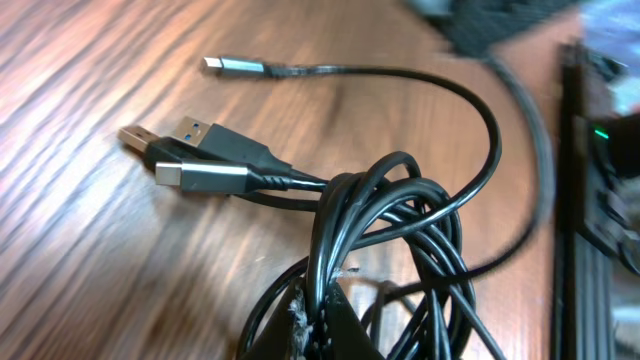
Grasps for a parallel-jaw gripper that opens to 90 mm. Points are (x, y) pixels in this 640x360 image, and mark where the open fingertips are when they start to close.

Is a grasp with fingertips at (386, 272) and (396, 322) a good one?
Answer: Yes

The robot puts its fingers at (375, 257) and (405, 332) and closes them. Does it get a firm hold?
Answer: Yes

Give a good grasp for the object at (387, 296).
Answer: [[357, 306], [412, 293]]

